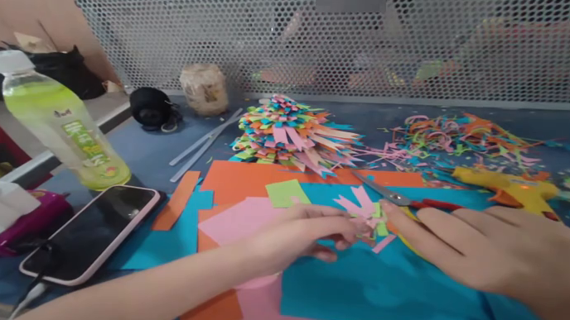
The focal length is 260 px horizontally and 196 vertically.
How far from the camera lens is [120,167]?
1.102ft

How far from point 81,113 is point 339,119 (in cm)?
43.3

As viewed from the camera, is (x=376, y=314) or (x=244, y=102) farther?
(x=244, y=102)

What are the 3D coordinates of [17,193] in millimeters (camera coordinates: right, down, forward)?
(-294, 47, 252)

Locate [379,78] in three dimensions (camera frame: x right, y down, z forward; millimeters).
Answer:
(216, -250, 661)

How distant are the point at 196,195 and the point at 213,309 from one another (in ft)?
0.579

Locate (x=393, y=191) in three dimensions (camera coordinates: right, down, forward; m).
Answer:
(0.140, 0.055, 0.352)

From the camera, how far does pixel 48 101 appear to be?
241 mm

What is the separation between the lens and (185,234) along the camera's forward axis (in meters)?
0.274

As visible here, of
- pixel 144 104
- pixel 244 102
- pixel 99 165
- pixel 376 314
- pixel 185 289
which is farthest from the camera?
pixel 244 102

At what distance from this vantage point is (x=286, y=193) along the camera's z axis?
34.1 centimetres

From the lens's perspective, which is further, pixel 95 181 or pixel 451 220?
pixel 95 181

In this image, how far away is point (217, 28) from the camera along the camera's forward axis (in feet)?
1.902

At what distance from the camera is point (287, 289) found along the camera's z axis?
220 millimetres

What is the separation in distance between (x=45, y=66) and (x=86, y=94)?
391 millimetres

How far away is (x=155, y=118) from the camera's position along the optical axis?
0.481 meters

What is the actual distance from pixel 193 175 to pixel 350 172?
8.99 inches

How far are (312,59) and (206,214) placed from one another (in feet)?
1.759

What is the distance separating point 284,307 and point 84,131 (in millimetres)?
319

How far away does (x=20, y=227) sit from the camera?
25.1 cm

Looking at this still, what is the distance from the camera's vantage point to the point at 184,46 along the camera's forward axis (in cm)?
57.8

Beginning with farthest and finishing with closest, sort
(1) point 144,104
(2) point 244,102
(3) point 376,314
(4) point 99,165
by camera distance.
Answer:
1. (2) point 244,102
2. (1) point 144,104
3. (4) point 99,165
4. (3) point 376,314

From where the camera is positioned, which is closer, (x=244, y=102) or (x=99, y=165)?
(x=99, y=165)
